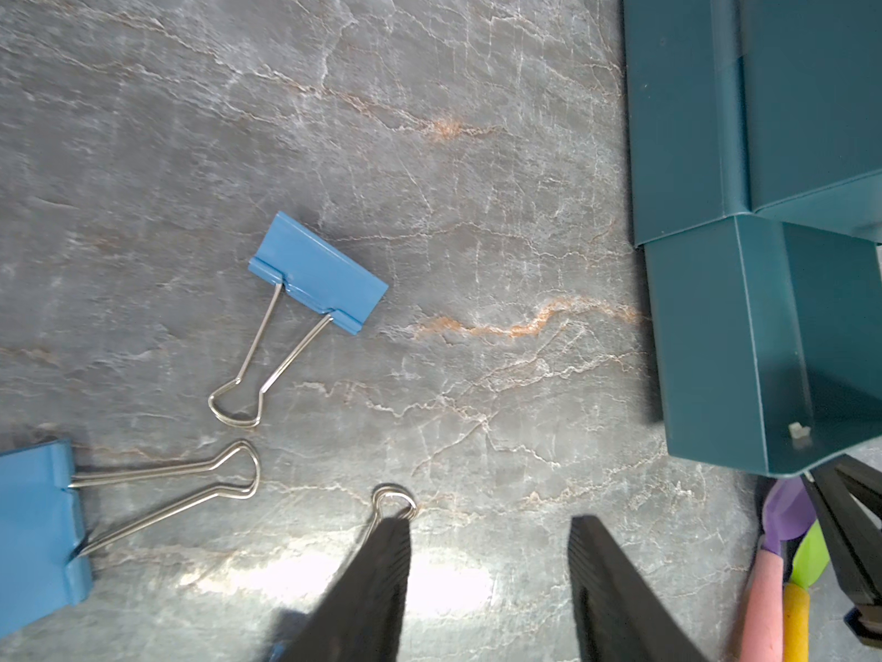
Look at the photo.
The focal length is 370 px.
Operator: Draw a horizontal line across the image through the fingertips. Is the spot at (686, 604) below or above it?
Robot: Below.
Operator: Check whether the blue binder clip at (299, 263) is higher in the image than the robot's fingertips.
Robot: Yes.
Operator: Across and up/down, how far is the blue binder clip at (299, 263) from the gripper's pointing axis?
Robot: 7.7 cm left, then 3.9 cm up.
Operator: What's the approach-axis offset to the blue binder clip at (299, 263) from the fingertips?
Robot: 8.9 cm.
